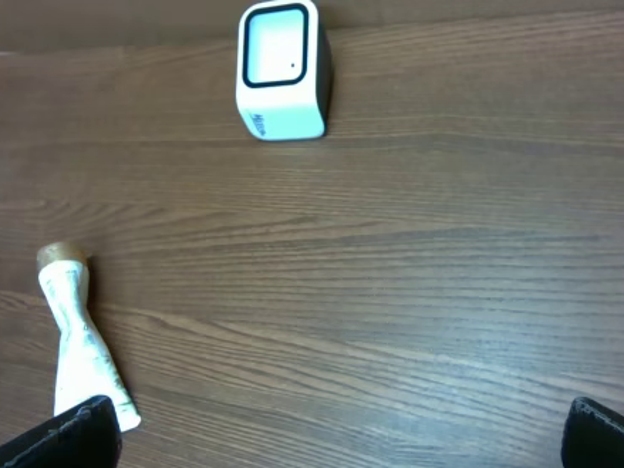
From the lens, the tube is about 43.7 cm away.
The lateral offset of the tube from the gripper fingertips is 24.0 cm left.
